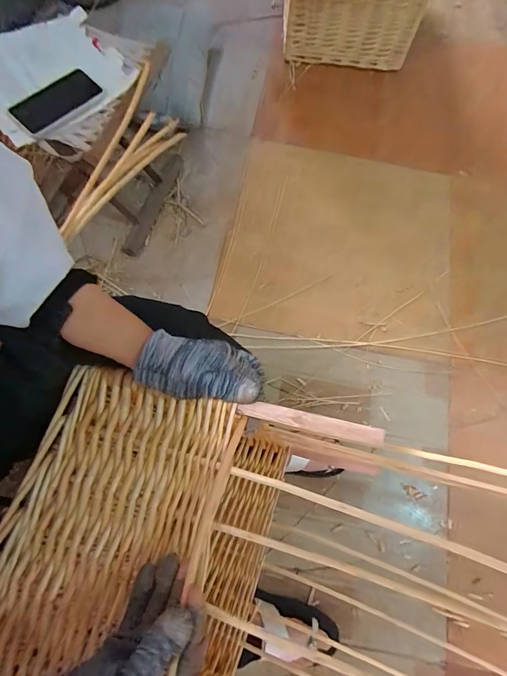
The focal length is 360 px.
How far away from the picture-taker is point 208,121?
1046 millimetres

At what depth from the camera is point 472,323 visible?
0.896 m

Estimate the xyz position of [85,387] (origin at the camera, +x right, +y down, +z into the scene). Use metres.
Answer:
(-0.180, 0.053, 0.383)

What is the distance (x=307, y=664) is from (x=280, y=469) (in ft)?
1.365

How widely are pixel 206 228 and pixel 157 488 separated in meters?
0.755

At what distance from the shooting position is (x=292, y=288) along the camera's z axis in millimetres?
864

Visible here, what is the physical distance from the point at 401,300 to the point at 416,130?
684 mm

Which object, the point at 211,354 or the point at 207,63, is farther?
the point at 207,63

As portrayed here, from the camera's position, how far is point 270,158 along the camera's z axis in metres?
0.992

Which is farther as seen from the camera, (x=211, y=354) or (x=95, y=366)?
(x=95, y=366)

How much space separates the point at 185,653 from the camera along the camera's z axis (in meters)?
0.236

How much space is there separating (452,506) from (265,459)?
474 mm

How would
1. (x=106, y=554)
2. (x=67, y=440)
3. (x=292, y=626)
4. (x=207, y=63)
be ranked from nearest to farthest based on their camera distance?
(x=106, y=554) → (x=67, y=440) → (x=292, y=626) → (x=207, y=63)

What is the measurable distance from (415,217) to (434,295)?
0.673 ft

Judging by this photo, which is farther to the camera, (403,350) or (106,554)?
(403,350)

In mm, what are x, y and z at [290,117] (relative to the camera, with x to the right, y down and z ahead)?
(120, -714, 1206)

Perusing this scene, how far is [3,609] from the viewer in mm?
312

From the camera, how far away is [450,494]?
0.764 metres

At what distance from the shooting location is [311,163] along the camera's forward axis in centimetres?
98.4

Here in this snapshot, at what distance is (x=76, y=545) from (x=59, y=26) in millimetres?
869

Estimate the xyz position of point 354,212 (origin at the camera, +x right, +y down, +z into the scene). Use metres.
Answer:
(0.249, -0.309, 0.916)

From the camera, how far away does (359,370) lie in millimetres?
838

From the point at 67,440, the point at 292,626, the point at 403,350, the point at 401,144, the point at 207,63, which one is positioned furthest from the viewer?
the point at 401,144
